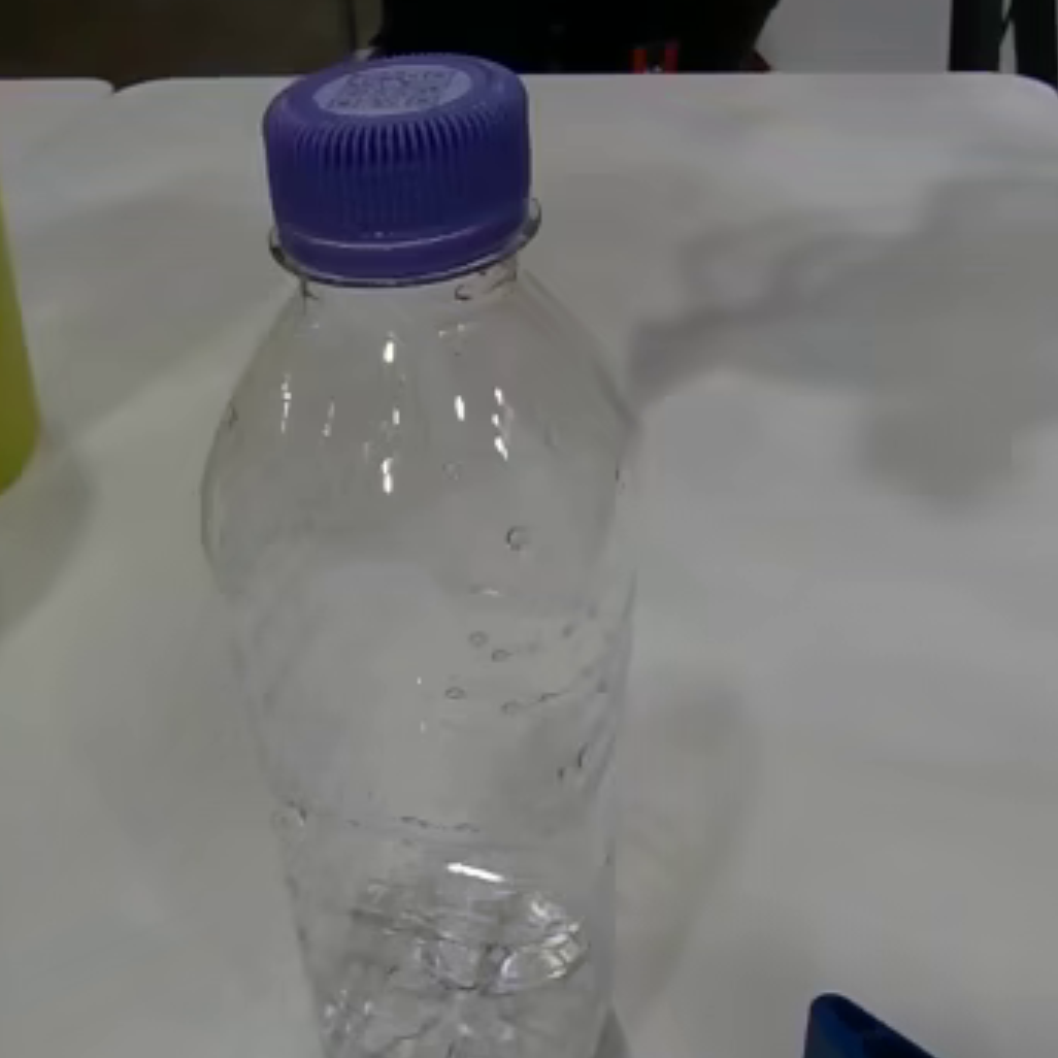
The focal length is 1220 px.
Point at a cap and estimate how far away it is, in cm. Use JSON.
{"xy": [422, 168], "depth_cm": 13.0}
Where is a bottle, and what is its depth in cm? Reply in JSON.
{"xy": [416, 530], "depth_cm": 15.1}
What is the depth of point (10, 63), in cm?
319.3
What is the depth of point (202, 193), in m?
0.69
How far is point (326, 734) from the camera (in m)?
0.17
